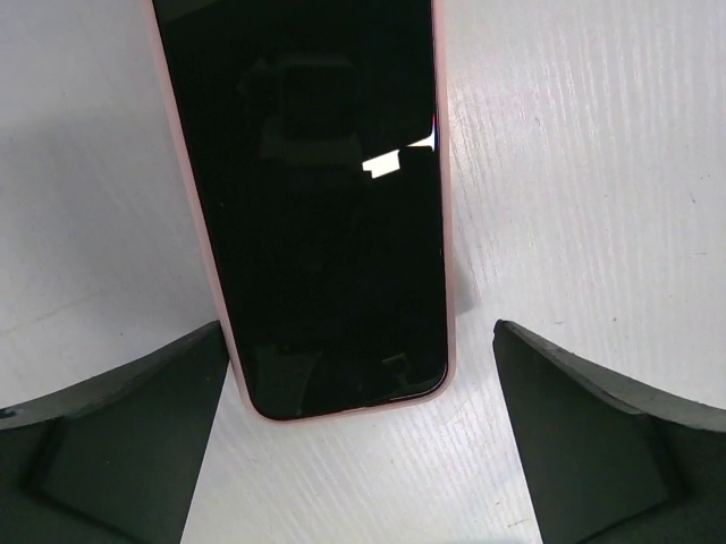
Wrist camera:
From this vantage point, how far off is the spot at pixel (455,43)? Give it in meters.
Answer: 0.130 m.
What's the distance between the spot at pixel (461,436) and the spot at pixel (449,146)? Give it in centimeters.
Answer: 11.6 cm.
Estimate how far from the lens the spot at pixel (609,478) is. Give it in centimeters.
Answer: 7.9 cm.
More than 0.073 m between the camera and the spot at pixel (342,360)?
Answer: Yes.
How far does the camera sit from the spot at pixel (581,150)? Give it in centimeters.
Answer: 14.7 cm.
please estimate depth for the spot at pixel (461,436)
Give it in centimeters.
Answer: 18.3 cm.
